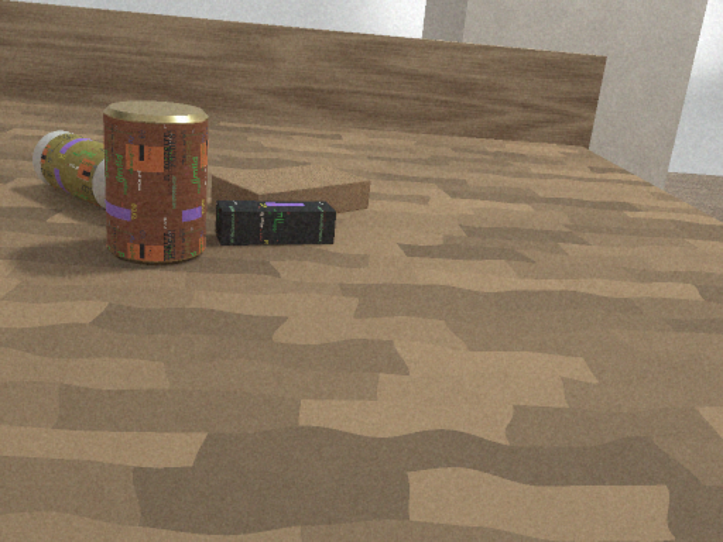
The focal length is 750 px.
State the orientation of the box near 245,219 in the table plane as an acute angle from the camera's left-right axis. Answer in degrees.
18 degrees.
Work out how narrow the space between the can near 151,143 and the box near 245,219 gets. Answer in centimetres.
1.4 cm.
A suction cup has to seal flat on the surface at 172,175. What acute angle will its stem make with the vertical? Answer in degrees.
90 degrees.
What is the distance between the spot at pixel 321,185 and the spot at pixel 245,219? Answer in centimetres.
12.1 cm.
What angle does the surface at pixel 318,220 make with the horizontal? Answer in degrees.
90 degrees.
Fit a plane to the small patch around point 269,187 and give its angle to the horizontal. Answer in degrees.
2 degrees.
